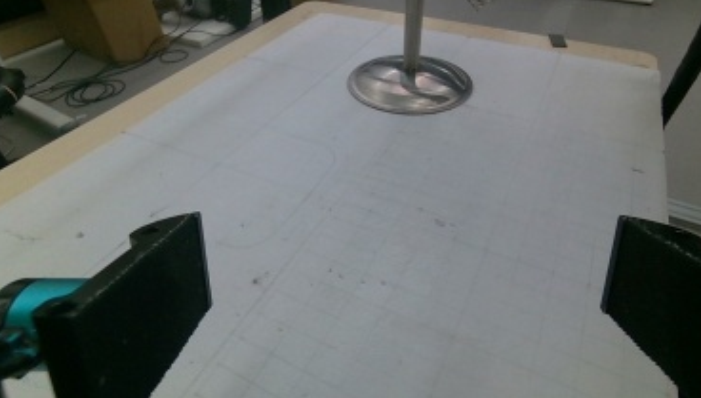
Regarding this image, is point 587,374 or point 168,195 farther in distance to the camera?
point 168,195

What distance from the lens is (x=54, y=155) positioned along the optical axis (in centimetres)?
42.5

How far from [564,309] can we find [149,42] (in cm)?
234.5

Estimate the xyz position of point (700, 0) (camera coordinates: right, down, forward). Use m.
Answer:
(2.129, -1.207, 2.458)

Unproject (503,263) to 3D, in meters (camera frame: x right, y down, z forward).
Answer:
(0.112, 0.047, 0.297)

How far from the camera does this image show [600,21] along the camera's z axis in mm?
2246

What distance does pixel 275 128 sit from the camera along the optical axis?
439 millimetres

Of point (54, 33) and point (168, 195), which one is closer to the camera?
point (168, 195)

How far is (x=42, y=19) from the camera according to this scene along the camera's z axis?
220.1cm

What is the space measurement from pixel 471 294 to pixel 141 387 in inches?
9.58

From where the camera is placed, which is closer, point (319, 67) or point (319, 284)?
point (319, 284)

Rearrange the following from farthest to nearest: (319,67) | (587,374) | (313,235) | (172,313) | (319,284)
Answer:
(319,67) → (313,235) → (319,284) → (587,374) → (172,313)

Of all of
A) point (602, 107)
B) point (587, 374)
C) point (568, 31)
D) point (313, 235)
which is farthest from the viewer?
point (568, 31)

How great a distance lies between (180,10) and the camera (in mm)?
2349

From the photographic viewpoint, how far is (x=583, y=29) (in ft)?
7.08

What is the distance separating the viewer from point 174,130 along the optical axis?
443 millimetres

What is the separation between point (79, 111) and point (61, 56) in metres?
0.65

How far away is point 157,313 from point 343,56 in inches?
21.17

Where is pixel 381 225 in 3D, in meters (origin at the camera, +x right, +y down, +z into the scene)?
(0.025, 0.021, 0.330)

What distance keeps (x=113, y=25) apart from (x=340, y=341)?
7.244ft

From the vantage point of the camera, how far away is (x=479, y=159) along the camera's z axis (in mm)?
389

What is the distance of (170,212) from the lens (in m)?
0.35

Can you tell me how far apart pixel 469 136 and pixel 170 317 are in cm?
38.4
